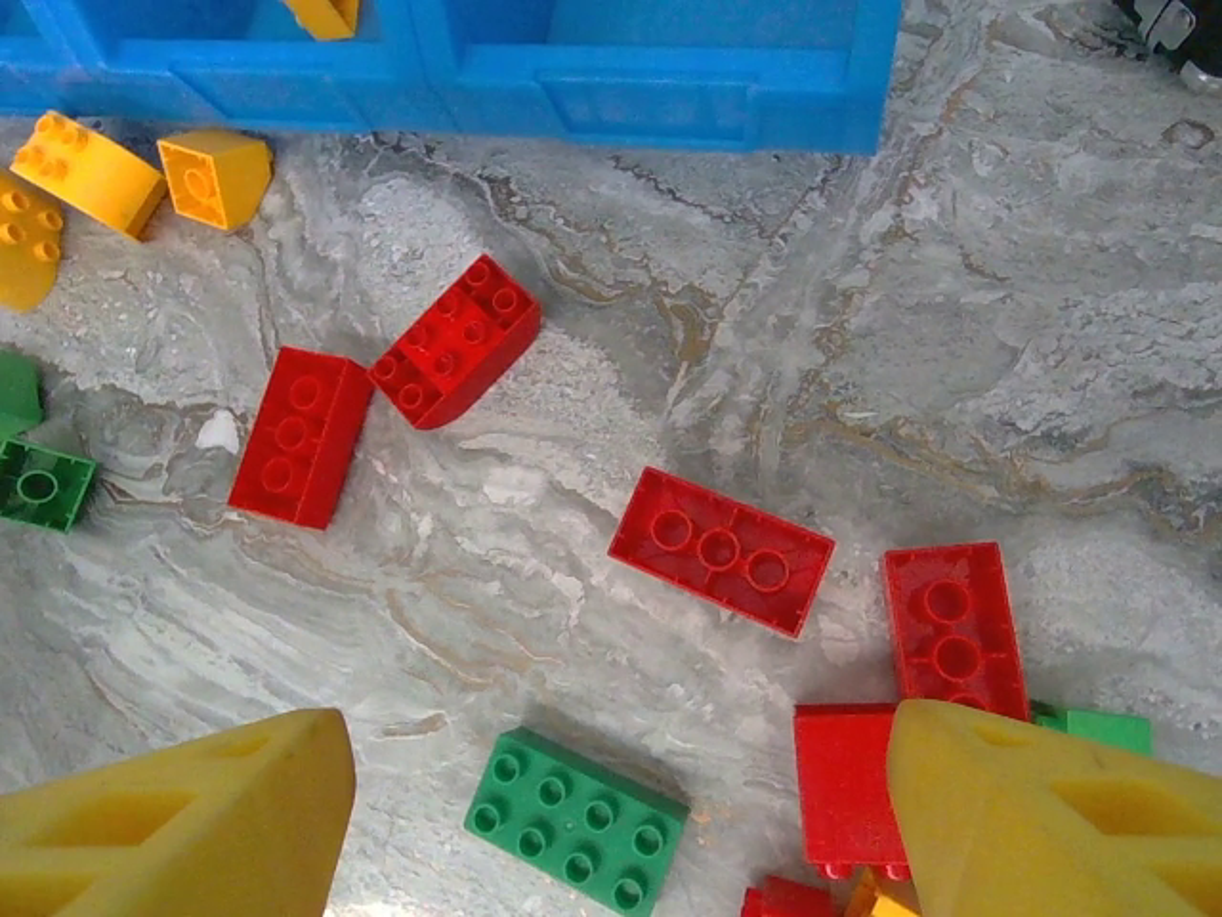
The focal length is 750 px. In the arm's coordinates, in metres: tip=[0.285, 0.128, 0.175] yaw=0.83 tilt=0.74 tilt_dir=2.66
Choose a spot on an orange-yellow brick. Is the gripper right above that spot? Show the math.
Orange-yellow brick: pixel (69, 161)
Going straight down, the gripper lands at: (732, 695)
Gap right in the image ~ -0.257 m
Gap up in the image ~ 0.217 m
Image right, in the arm's axes = (cos(yaw), sin(yaw)) = (cos(0.83), sin(0.83)) = (0.675, 0.738)
Image up, in the arm's axes = (-sin(yaw), cos(yaw)) = (-0.738, 0.675)
Move = gap right * image right + gap up * image up = -0.257 * (0.675, 0.738) + 0.217 * (-0.738, 0.675) = (-0.334, -0.043) m
Goal = tip + move = (0.285, 0.128) + (-0.334, -0.043) = (-0.049, 0.085) m
Distance to move = sqrt((-0.334)**2 + (-0.043)**2) = 0.337 m
Lined up (within 0.02 m)? 0.337 >= 0.02, so no
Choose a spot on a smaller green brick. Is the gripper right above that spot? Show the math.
Smaller green brick: pixel (1117, 730)
Going straight down, the gripper lands at: (732, 695)
Gap right in the image ~ 0.101 m
Gap up in the image ~ -0.009 m
Image right, in the arm's axes = (cos(yaw), sin(yaw)) = (cos(0.83), sin(0.83)) = (0.675, 0.738)
Image up, in the arm's axes = (-sin(yaw), cos(yaw)) = (-0.738, 0.675)
Move = gap right * image right + gap up * image up = 0.101 * (0.675, 0.738) + (-0.009) * (-0.738, 0.675) = (0.075, 0.068) m
Goal = tip + move = (0.285, 0.128) + (0.075, 0.068) = (0.360, 0.196) m
Distance to move = sqrt(0.075**2 + 0.068**2) = 0.101 m
Lined up (within 0.02 m)? 0.101 >= 0.02, so no
